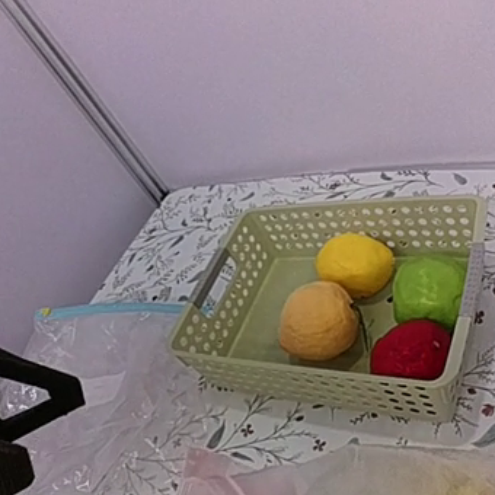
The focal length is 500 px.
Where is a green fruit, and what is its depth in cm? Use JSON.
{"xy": [428, 280], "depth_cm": 40.8}
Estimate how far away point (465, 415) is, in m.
0.39
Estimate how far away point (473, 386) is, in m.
0.41
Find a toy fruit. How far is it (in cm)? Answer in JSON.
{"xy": [318, 331], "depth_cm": 45.3}
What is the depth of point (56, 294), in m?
0.82
